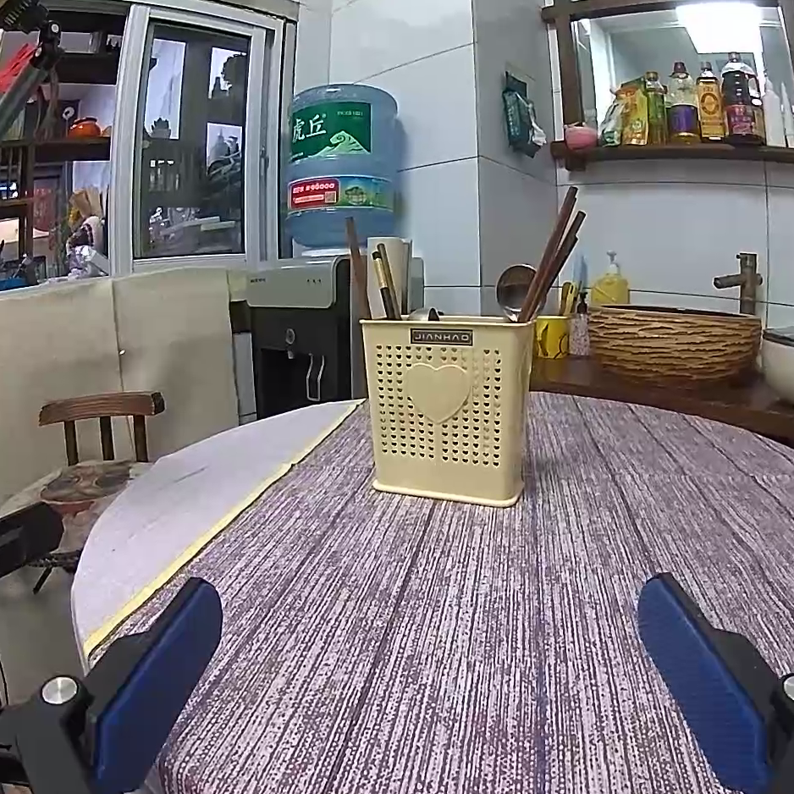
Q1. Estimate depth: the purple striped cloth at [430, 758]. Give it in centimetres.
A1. It's 18.8 centimetres away.

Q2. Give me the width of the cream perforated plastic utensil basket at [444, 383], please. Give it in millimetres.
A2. Looks like 133 millimetres.

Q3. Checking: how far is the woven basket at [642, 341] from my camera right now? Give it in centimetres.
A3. Roughly 89.1 centimetres from the viewpoint.

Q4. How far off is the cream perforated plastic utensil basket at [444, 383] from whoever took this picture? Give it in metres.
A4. Somewhere near 0.423 metres.

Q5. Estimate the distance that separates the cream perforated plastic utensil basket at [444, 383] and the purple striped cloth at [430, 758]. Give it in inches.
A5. Looks like 11.5 inches.

